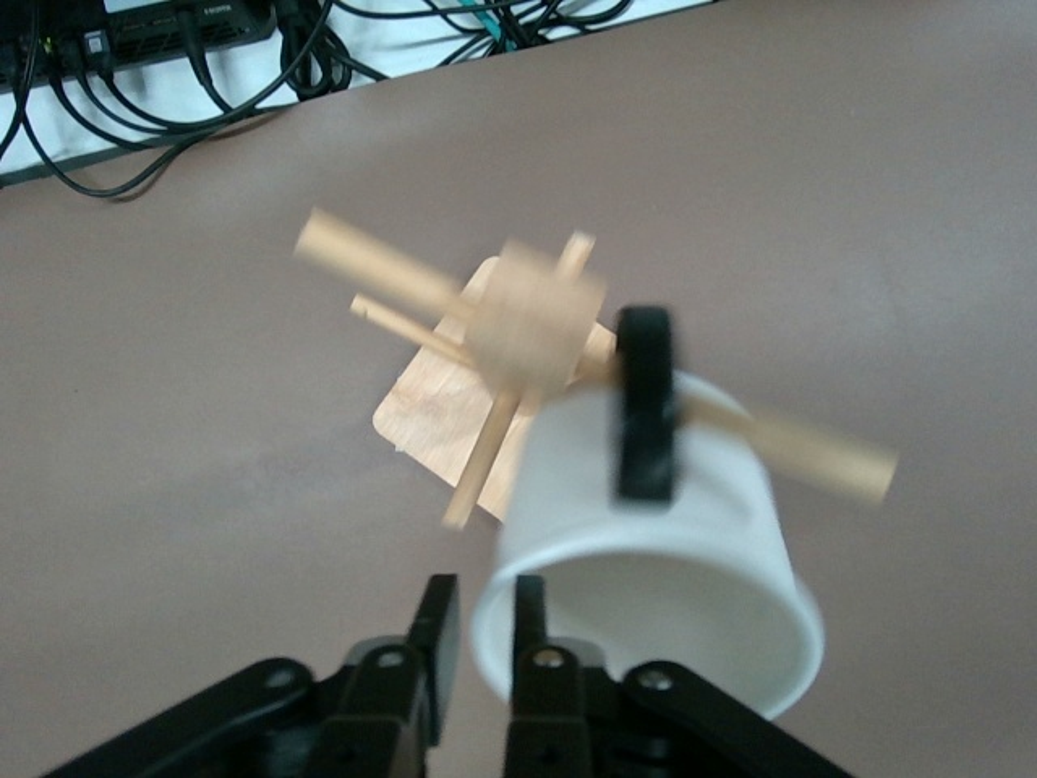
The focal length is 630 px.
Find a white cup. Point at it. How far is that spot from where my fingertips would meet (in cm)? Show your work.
Where the fingertips would meet: at (484, 633), depth ~ 16.4 cm
White cup: at (689, 582), depth ~ 20.9 cm
Ahead = object depth - fingertip depth = 20.9 - 16.4 = 4.5 cm
Right of the fingertips ~ 6.6 cm
Down from the fingertips ~ 0.0 cm
Distance = sqrt(ahead**2 + right**2 + down**2) = sqrt(4.5**2 + 6.6**2 + 0.0**2) = 8.0 cm
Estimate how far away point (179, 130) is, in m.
0.459
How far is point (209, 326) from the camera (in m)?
0.466
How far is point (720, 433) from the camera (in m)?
0.164
